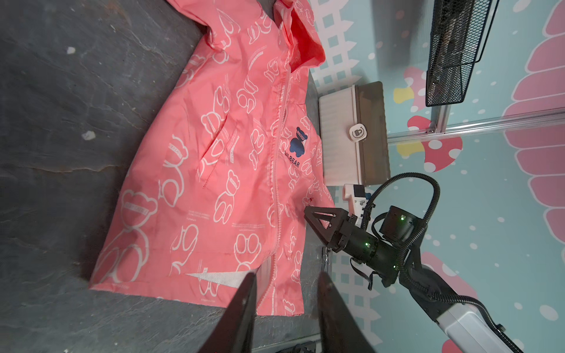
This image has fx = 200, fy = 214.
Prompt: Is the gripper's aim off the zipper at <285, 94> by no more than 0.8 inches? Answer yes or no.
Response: No

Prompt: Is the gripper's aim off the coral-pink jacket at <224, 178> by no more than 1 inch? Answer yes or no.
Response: No

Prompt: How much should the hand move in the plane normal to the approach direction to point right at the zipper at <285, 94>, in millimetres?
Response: 5 millimetres right; 37 millimetres up

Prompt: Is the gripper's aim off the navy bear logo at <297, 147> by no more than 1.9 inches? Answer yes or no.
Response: No

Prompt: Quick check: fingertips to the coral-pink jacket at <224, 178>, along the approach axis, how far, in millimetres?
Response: 168 millimetres

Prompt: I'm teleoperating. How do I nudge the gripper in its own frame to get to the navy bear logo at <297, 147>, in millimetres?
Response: 32 millimetres right; 73 millimetres down; 375 millimetres forward

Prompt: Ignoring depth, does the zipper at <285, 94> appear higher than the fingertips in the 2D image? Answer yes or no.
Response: Yes

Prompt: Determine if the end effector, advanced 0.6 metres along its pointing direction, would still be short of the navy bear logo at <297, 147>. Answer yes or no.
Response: No

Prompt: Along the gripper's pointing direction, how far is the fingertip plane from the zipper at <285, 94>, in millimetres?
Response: 380 millimetres

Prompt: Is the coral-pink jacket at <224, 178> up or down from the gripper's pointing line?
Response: Down

